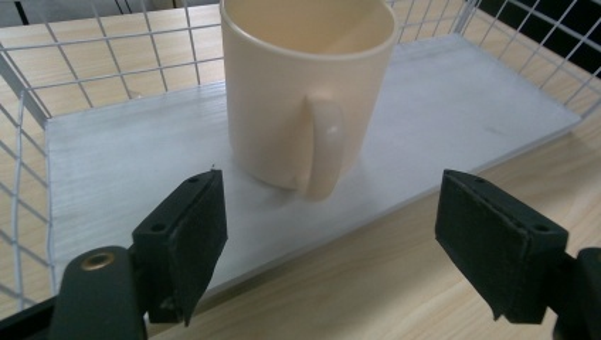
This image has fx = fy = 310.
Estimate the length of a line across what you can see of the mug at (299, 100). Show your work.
Real size ≈ 7.6 cm
Edge pixels: (227, 100), (376, 100)
Apparent size = 376 - 227 = 149 px
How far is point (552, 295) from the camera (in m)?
0.065
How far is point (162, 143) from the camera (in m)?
0.201
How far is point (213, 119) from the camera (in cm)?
21.9
